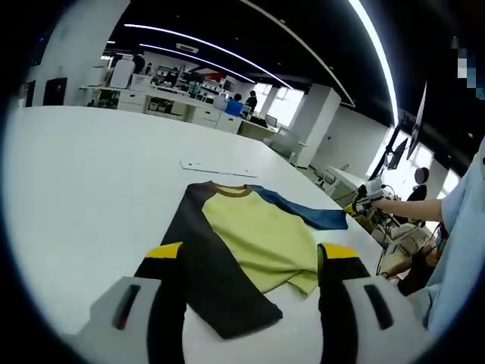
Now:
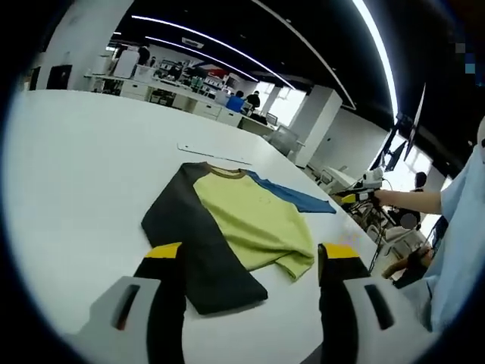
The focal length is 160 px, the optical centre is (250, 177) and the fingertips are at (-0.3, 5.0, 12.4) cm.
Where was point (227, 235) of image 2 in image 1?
[240, 261]
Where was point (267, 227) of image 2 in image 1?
[277, 248]
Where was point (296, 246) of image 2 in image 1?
[306, 265]
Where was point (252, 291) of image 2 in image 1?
[266, 312]
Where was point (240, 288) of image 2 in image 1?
[255, 310]
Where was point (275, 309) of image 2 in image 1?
[289, 327]
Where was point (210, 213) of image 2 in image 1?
[220, 238]
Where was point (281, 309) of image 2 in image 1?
[295, 326]
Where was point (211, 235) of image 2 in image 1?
[223, 261]
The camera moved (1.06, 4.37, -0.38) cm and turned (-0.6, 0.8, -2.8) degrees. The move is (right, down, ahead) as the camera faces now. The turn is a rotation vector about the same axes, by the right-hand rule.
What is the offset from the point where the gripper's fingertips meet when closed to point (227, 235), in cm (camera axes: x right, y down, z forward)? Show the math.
In image 1: (240, 261)
Lens distortion: too large to triangulate
Depth ≈ 25.5 cm
Right of the camera ≈ -3.8 cm
Down from the camera ≈ 9.7 cm
From the fingertips = (right, down, depth) − fingertips = (-3.8, 9.7, 25.5) − (-0.3, 5.0, 12.4) = (-3.5, 4.7, 13.1) cm
Between the fingers? no
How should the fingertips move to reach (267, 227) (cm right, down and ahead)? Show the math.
In image 1: (277, 248)
Lens distortion: too large to triangulate
Depth ≈ 31.1 cm
Right of the camera ≈ 3.5 cm
Down from the camera ≈ 10.2 cm
From the fingertips = (right, down, depth) − fingertips = (3.5, 10.2, 31.1) − (-0.3, 5.0, 12.4) = (3.8, 5.2, 18.7) cm
Between the fingers? no
